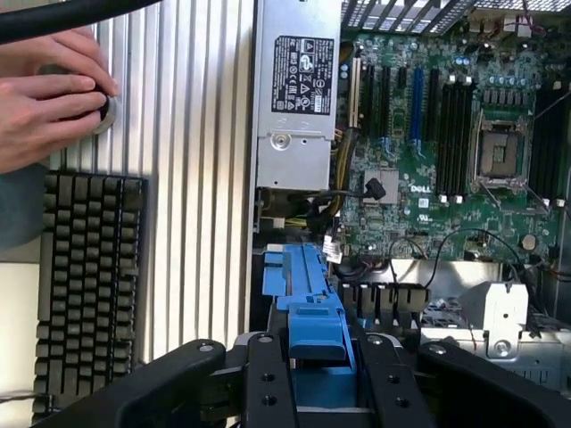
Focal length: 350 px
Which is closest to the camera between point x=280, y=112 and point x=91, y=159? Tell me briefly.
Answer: Point x=280, y=112, by the look of it.
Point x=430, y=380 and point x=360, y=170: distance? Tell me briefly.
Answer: Around 37.3 centimeters.
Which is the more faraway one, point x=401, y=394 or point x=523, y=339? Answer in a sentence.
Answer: Point x=523, y=339 is deeper.
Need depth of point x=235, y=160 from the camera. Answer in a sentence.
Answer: It's roughly 46.6 centimeters from the lens.
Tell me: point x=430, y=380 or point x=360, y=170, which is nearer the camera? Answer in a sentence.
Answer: Point x=430, y=380 is the nearer one.
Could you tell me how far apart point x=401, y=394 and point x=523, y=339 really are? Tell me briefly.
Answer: Around 40.8 centimeters, point to point.
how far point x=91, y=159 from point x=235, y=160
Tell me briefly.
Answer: Roughly 19.0 centimeters.
